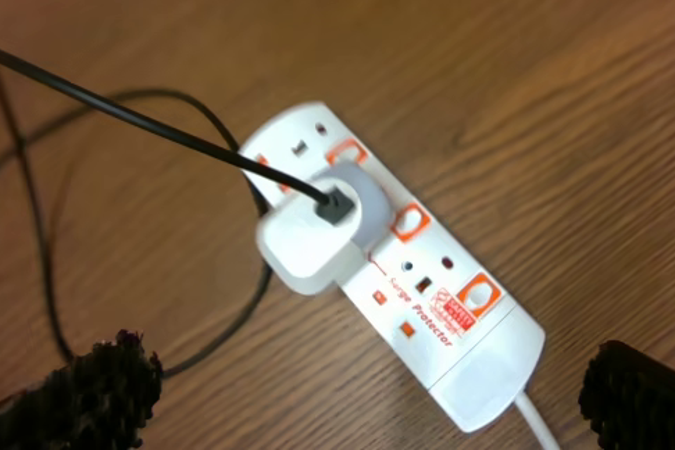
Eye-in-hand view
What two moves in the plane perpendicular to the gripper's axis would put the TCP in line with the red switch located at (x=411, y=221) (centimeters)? right by 1.8 centimeters / down by 4.5 centimeters
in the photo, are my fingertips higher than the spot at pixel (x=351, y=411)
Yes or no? yes
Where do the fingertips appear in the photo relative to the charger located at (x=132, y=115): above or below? below
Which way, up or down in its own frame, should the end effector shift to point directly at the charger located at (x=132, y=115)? up
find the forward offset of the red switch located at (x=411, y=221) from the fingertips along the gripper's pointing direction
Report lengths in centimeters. about 15.1 centimeters
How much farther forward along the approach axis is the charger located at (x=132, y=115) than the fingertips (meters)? about 0.079 meters
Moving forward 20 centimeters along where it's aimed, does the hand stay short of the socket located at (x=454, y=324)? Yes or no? no
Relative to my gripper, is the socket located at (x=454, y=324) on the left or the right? right
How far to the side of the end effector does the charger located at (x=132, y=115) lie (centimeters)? left by 8.4 centimeters
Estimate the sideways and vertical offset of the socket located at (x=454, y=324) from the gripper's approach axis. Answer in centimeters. right by 3.9 centimeters / down by 8.5 centimeters
